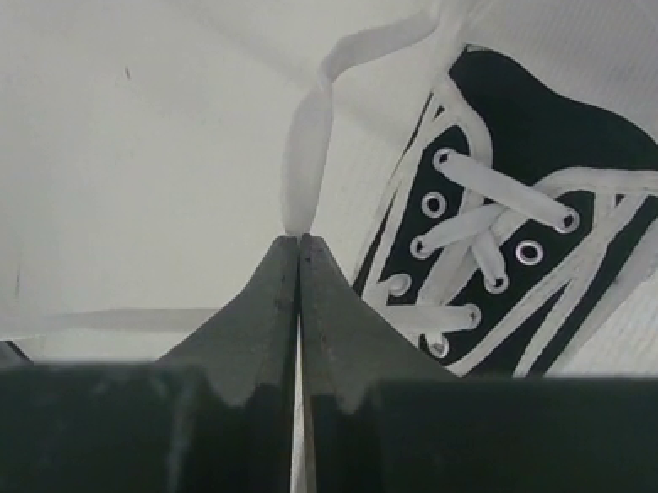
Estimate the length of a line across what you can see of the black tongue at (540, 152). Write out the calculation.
Actual size ≈ 3.0 cm
Edge pixels: (525, 182), (569, 99)
Apparent size = √((569 - 525)² + (182 - 99)²) = 94 px
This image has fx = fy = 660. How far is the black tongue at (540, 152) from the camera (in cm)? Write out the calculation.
Distance from the camera = focal length · actual size / apparent size = 660 · 3.0 / 94 = 21.1 cm
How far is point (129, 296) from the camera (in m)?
0.428
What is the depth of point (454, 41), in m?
0.229
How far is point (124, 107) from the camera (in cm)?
39.3
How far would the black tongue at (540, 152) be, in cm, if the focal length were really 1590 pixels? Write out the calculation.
Distance from the camera = focal length · actual size / apparent size = 1590 · 3.0 / 94 = 50.7 cm
